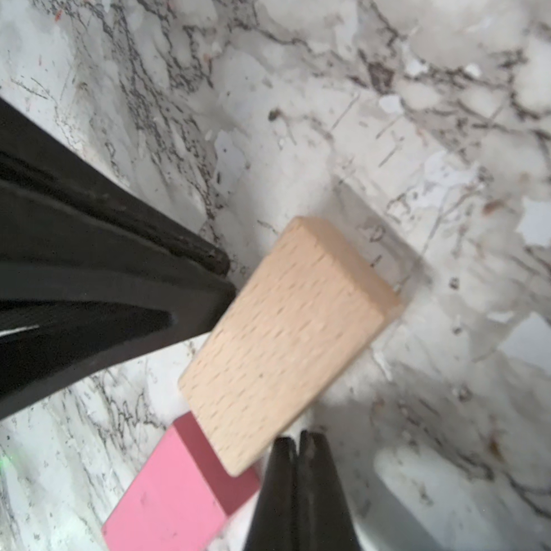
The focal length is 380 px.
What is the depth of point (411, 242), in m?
0.085
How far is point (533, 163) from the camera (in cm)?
7.2
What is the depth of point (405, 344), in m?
0.087
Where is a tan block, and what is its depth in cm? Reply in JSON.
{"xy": [314, 305], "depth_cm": 8.0}
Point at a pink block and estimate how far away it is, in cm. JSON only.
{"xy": [183, 496], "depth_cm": 10.7}
